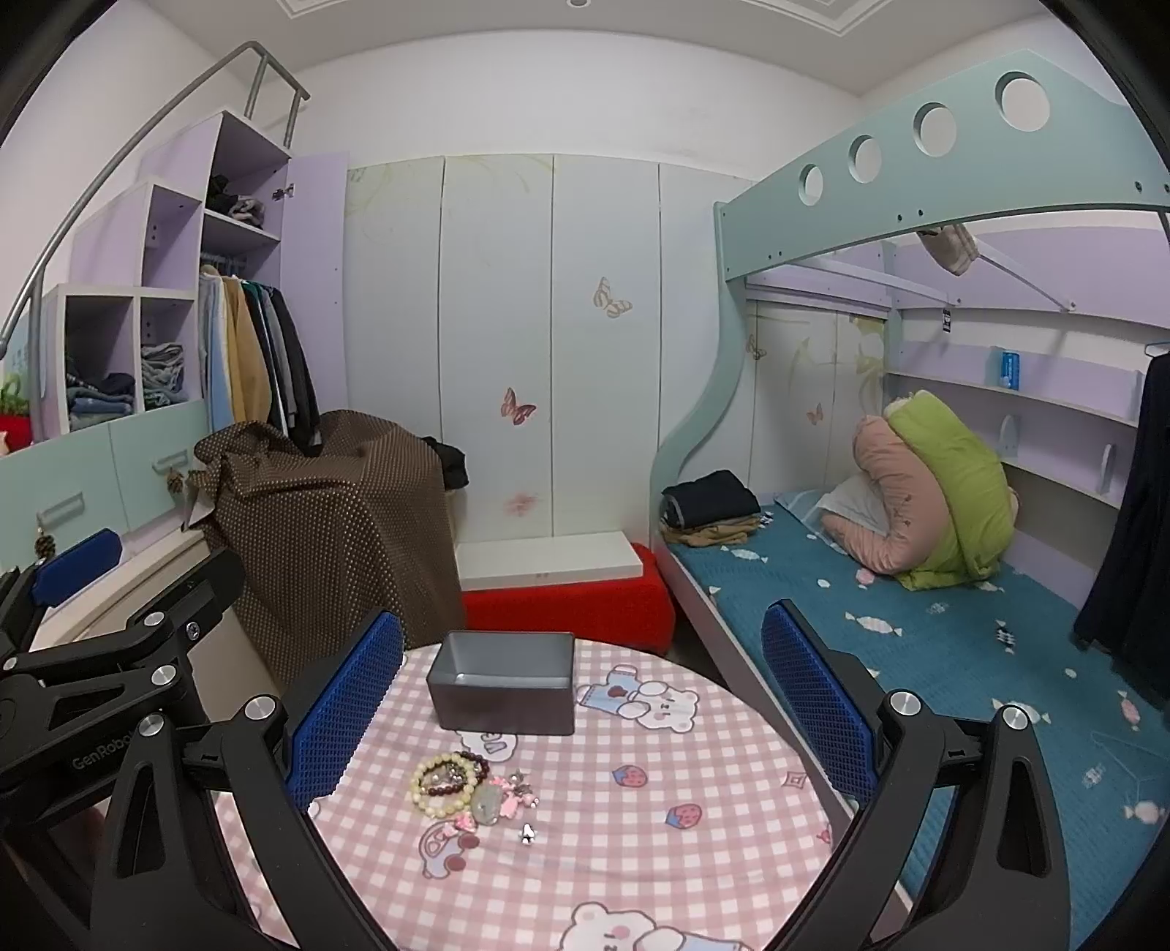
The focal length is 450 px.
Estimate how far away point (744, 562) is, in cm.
137.9
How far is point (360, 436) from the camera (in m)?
1.28
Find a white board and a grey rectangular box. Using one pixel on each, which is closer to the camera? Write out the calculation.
White board: pixel (607, 312), depth: about 155.9 cm
Grey rectangular box: pixel (502, 671), depth: about 49.9 cm
Compare the depths: 49.9 < 155.9
Closer: grey rectangular box
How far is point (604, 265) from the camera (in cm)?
150.9
